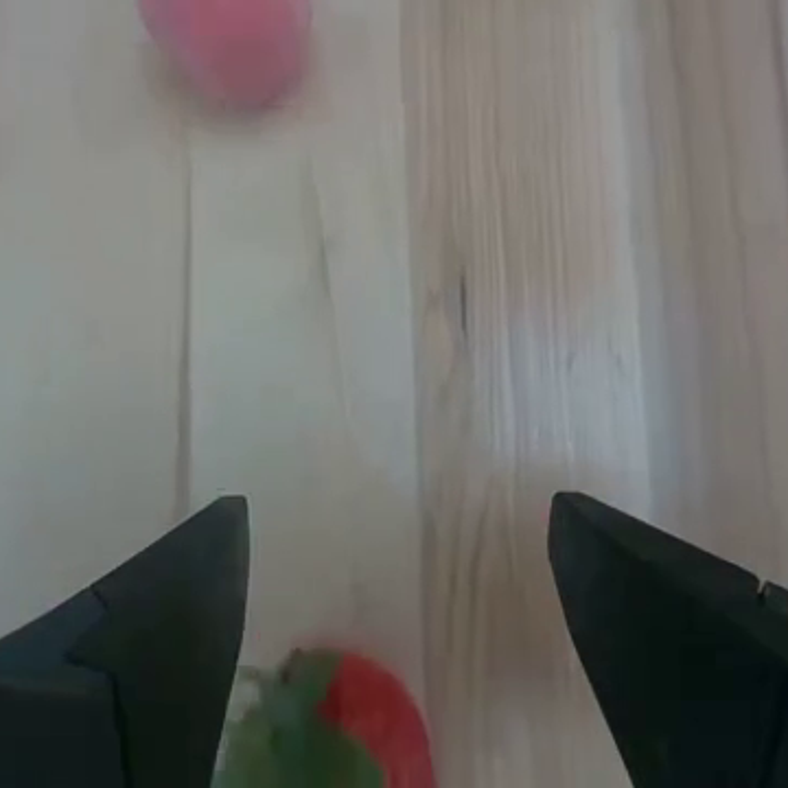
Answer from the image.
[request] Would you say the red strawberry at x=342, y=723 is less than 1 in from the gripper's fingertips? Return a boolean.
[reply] False
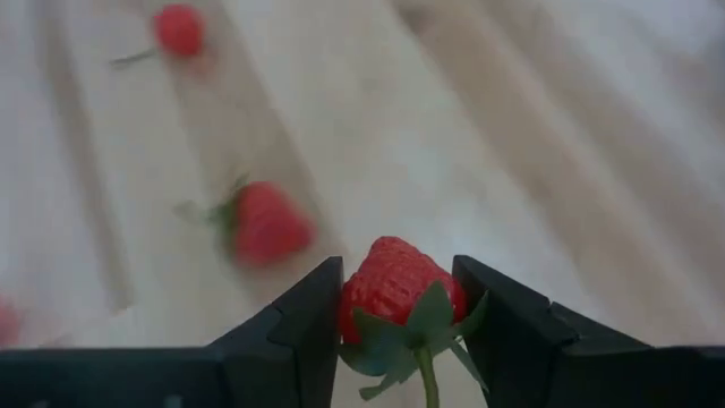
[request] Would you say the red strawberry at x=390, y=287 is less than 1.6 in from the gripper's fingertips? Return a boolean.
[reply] True
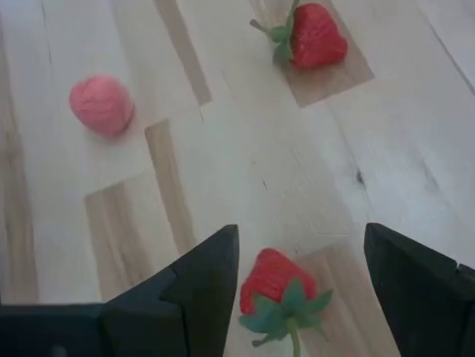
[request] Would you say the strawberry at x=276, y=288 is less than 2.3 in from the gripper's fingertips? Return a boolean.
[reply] True
